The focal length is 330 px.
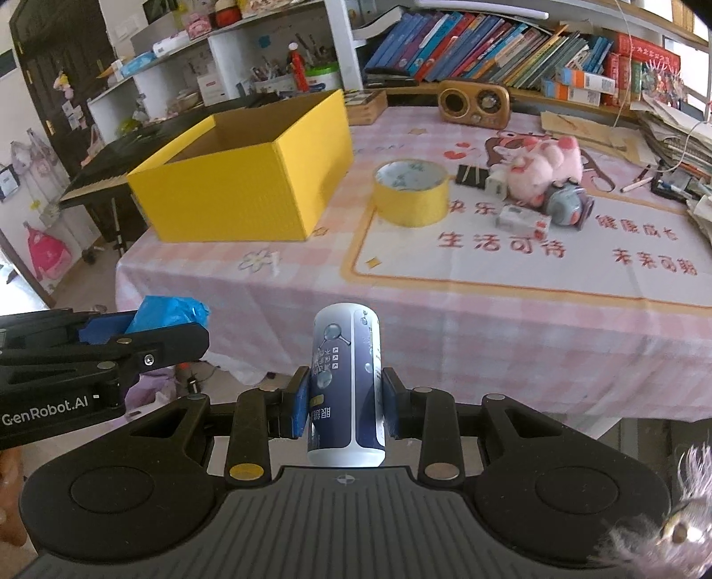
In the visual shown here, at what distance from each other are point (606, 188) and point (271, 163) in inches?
17.68

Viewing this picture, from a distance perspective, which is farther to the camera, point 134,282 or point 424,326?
point 134,282

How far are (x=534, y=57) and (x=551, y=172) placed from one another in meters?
0.53

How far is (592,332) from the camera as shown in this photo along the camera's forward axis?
0.22m

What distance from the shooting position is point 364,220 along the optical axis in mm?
371

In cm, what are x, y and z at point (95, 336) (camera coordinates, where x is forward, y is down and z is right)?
(14.6, 2.2, -13.7)

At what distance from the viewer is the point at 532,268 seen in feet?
0.91

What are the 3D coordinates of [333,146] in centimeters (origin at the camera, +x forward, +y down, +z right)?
(40.6, -19.7, -1.3)

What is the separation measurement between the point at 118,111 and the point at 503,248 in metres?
1.67

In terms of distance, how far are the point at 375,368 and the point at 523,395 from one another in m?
0.28

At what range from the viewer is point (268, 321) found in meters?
0.38

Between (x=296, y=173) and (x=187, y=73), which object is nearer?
(x=296, y=173)

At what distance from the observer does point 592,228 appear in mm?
298

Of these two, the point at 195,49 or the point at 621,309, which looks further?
the point at 195,49

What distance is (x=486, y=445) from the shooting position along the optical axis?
0.241 feet

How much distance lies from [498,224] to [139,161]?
3.141 ft

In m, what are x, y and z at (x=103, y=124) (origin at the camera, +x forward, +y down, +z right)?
(1.069, -0.782, -1.090)

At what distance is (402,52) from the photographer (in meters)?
0.65

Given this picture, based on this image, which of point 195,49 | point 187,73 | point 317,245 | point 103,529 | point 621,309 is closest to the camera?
point 103,529

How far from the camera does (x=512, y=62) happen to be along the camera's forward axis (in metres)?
0.57

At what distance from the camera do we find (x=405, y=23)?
1.932 ft

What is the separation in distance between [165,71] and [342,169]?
111.7 centimetres

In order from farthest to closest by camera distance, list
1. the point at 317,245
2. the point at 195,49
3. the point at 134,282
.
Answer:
the point at 195,49
the point at 134,282
the point at 317,245
